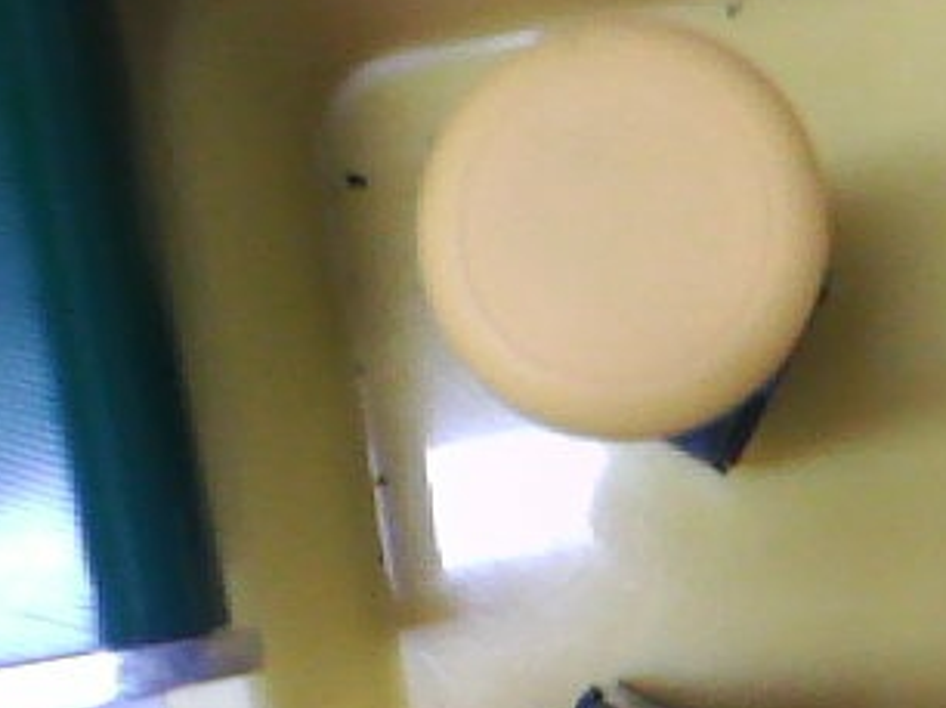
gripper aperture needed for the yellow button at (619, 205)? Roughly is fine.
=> Best guess: 4 cm.
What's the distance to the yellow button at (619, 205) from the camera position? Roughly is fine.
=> Roughly 14 cm from the viewpoint.
